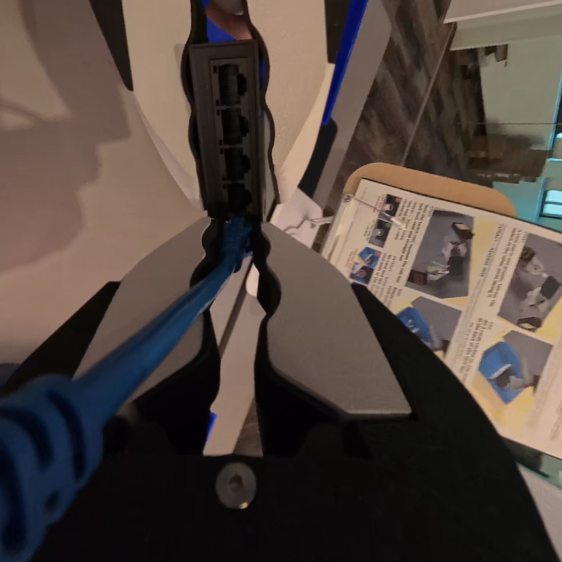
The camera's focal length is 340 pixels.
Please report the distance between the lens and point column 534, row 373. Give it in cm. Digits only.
51.4

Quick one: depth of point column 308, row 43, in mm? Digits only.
114

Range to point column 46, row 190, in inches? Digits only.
12.3

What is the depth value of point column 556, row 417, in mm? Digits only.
520

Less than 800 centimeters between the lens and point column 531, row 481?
yes

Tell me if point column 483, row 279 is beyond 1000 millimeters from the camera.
no

